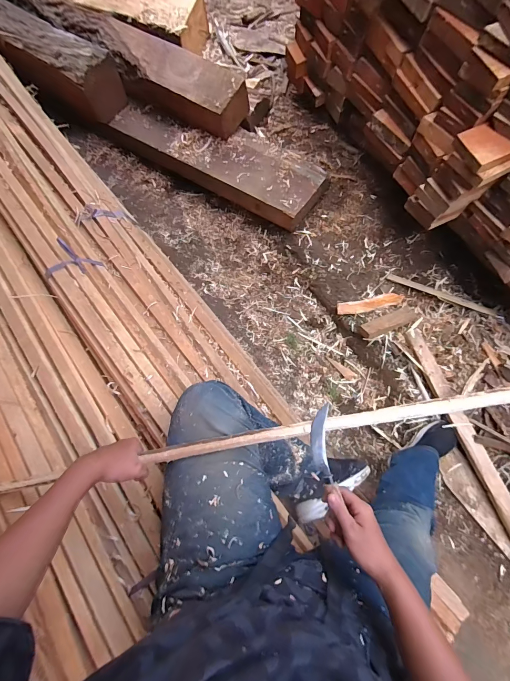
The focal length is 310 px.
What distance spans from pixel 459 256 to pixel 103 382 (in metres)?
1.38

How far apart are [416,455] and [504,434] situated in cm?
35.7

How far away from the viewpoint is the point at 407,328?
1.17m

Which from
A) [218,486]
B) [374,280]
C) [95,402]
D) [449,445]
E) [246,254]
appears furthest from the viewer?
[246,254]

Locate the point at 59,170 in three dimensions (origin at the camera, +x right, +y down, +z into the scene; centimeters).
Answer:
(-63.0, -54.7, 100.5)

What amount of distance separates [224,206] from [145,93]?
56.4 cm

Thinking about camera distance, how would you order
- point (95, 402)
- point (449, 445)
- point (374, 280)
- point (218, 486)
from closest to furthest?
point (218, 486)
point (95, 402)
point (449, 445)
point (374, 280)

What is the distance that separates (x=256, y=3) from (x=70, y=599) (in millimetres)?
2608

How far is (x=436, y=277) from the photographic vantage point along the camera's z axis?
1.23 m

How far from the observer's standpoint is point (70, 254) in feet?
2.49

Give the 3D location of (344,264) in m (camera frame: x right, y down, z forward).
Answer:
(0.369, -0.311, 1.286)

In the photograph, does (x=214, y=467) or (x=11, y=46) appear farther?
(x=11, y=46)

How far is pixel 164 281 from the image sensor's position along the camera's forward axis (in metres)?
0.99

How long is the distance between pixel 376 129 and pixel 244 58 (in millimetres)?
953

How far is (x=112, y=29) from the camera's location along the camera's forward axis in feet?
4.36

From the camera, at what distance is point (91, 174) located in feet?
3.58

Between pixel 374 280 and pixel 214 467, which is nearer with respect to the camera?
pixel 214 467

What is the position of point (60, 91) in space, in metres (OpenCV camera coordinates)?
(-0.812, -1.038, 1.305)

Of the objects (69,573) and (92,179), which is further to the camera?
(92,179)

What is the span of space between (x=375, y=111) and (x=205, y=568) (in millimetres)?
1440

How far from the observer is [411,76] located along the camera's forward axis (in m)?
0.98

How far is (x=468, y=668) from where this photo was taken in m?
0.82

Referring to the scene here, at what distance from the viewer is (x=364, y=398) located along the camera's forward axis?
119.6 centimetres
